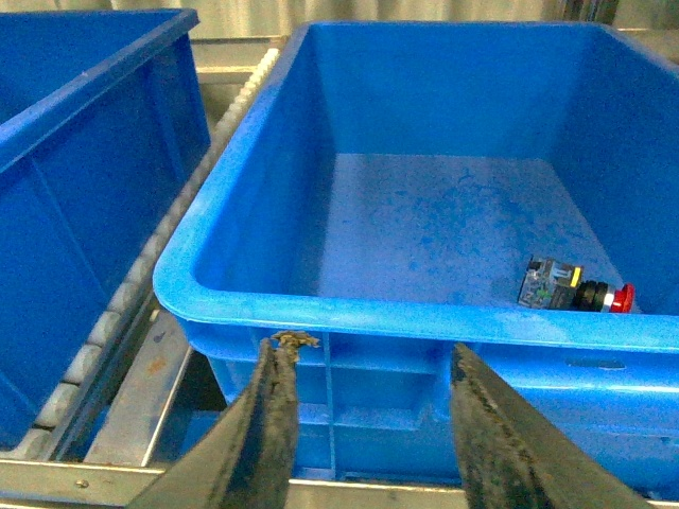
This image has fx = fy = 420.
In the gripper's forward direction, the gap from the tips to the blue bin at <380, 200> measures 40.0 cm.
Relative to the gripper, the blue bin at <380, 200> is on the right.
